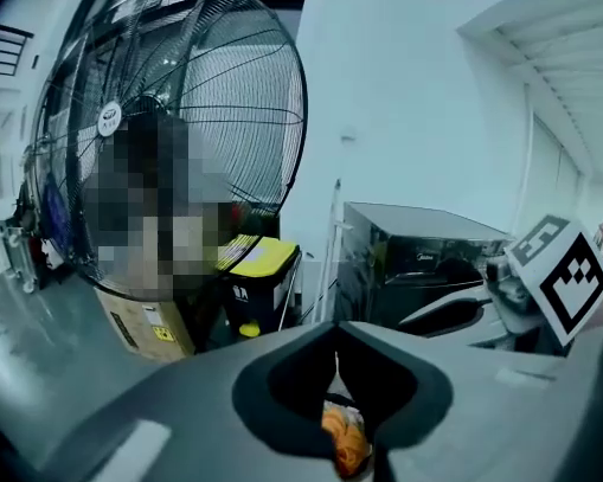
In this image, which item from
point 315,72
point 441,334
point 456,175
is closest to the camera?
point 441,334

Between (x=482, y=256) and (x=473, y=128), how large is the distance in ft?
4.11

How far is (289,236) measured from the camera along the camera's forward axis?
3.662 ft

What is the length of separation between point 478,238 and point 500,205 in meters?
1.53

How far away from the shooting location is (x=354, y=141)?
0.92 metres

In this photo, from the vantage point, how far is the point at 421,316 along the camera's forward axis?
165 mm

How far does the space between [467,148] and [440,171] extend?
334 mm

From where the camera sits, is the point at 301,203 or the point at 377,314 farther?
the point at 301,203

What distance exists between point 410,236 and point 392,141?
872 mm

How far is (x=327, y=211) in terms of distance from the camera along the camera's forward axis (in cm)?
106.7

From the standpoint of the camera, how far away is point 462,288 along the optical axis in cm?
38.7

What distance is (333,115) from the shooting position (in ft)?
2.87

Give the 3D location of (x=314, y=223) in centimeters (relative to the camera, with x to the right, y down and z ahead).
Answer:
(7.9, -10.9, 109.1)

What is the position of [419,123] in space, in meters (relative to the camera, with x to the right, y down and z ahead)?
(0.728, -0.761, 0.849)

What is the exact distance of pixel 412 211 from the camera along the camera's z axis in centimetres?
69.0

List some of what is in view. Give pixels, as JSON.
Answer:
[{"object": "orange clothes", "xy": [346, 436]}]

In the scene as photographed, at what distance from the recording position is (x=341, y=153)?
3.118 feet

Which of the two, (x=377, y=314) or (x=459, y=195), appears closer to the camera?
(x=377, y=314)
